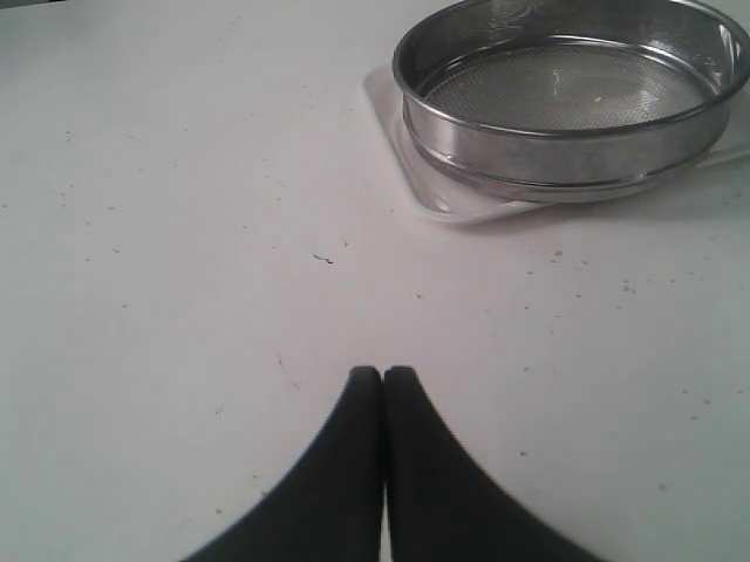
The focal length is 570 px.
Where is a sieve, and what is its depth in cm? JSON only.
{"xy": [564, 145], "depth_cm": 28.7}
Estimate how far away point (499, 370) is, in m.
0.262
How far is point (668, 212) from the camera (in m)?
0.328
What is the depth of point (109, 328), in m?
0.305
